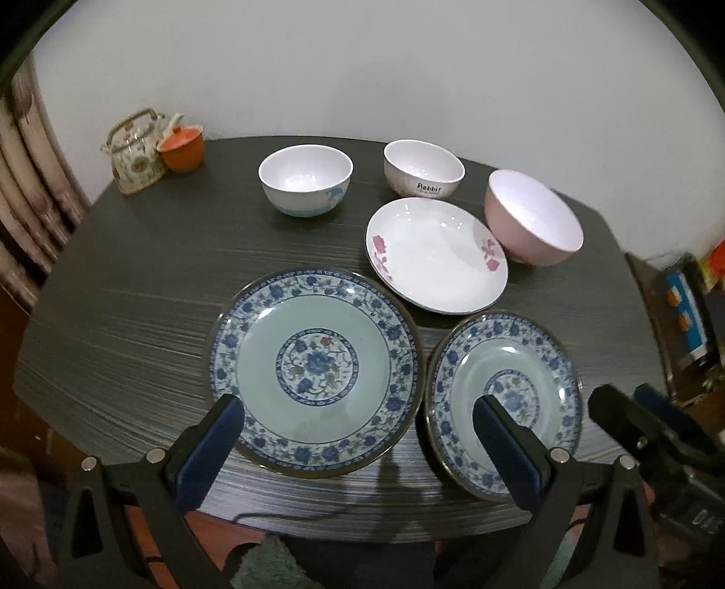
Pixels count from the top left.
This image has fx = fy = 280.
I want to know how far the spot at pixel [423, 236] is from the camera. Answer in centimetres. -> approximately 32.9 cm
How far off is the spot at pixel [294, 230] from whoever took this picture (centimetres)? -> approximately 33.0 cm
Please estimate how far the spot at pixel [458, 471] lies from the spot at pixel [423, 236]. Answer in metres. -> approximately 0.261 m
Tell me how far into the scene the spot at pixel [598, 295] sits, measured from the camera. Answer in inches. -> approximately 13.2 in
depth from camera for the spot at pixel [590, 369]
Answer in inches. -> approximately 10.5 in
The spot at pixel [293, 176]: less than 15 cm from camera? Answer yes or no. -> no
